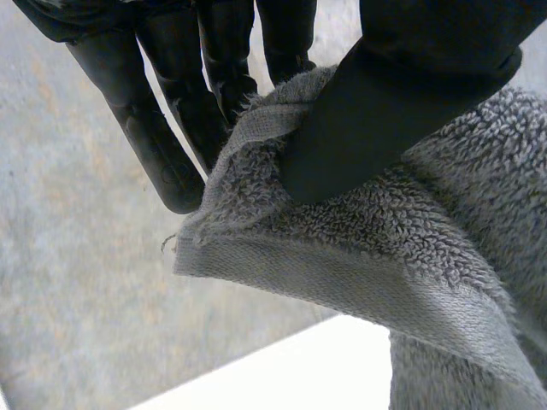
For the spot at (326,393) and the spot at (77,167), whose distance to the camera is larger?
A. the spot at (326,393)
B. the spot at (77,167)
B
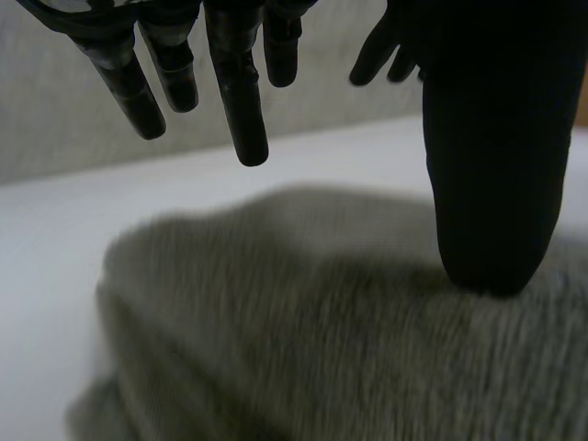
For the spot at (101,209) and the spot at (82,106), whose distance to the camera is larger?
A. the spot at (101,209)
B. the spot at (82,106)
B
